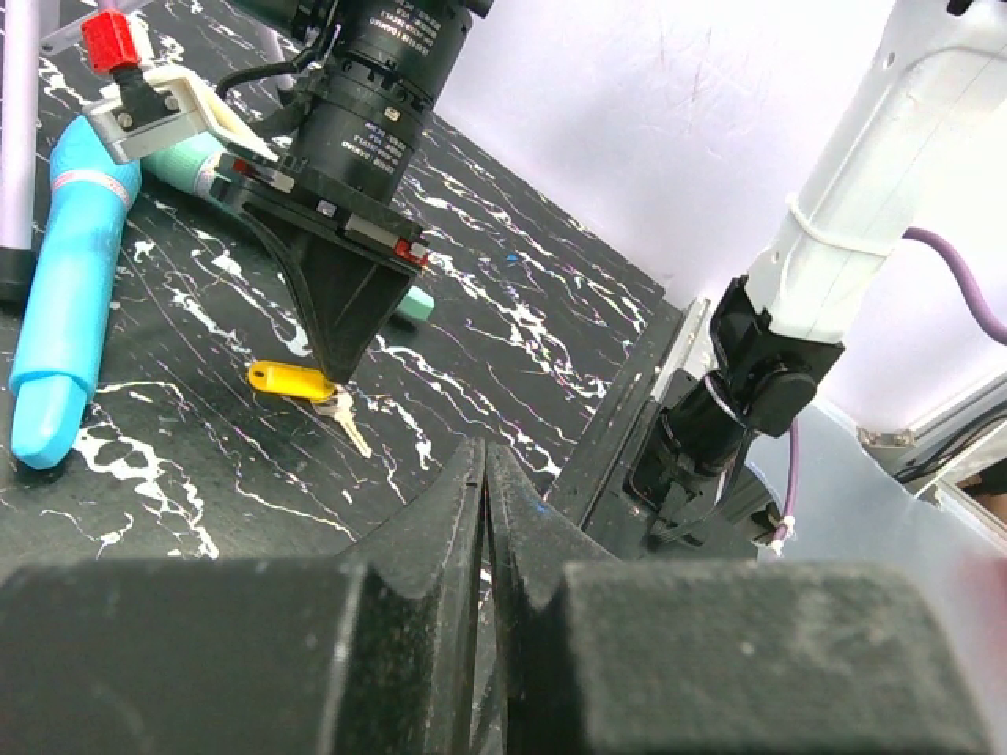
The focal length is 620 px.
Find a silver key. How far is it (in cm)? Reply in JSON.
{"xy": [337, 408], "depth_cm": 36.3}
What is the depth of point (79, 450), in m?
0.27
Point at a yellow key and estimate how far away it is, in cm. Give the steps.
Location: (277, 378)
Endpoints: (247, 373), (334, 389)
Apparent size = √((334 - 247)² + (389 - 373)²) = 88 px
Real size ≈ 4.9 cm
Distance from the camera = focal length · real size / apparent size = 620 · 4.9 / 88 = 34.5 cm
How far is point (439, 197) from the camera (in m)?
0.60
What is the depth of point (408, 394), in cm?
39.9
